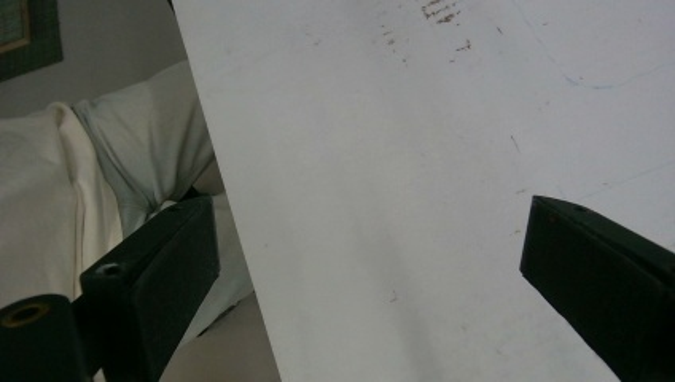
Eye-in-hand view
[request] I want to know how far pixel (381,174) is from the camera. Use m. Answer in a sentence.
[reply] The camera sees pixel (381,174) at a depth of 0.284 meters.
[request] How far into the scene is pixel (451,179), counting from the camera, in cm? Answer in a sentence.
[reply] The distance between the lens and pixel (451,179) is 27.6 centimeters.
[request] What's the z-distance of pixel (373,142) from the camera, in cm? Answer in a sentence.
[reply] Looking through the camera, pixel (373,142) is about 29.2 centimeters away.
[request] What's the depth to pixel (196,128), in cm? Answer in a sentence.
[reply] Pixel (196,128) appears at a camera distance of 49.5 centimeters.
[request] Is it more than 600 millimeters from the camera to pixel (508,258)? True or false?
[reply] false
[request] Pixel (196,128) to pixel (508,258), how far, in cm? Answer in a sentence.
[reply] Going straight from pixel (196,128) to pixel (508,258) covers 42.9 centimeters.
